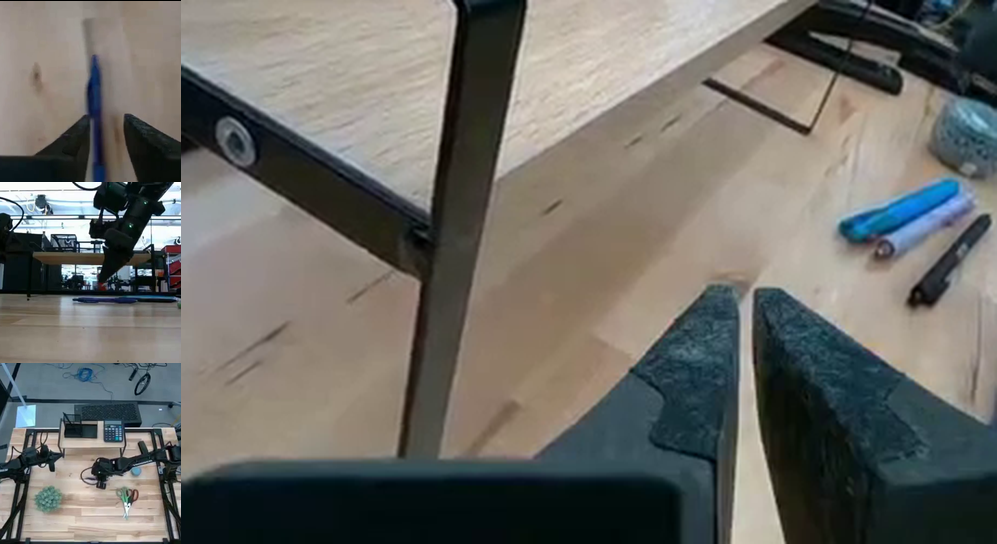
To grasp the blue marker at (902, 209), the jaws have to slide right.
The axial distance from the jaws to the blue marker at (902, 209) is 30.2 centimetres.
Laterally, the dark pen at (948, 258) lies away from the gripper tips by 13.9 centimetres right.
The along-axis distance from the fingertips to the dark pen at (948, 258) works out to 27.0 centimetres.
